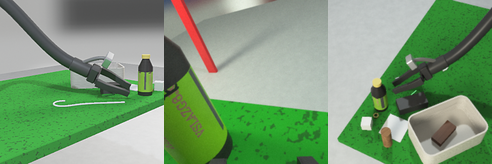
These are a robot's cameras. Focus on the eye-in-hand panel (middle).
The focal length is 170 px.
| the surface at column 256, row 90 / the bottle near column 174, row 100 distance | 1.35 metres |
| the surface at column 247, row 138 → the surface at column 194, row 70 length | 2.25 metres |
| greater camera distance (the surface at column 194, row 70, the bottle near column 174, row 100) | the surface at column 194, row 70 |
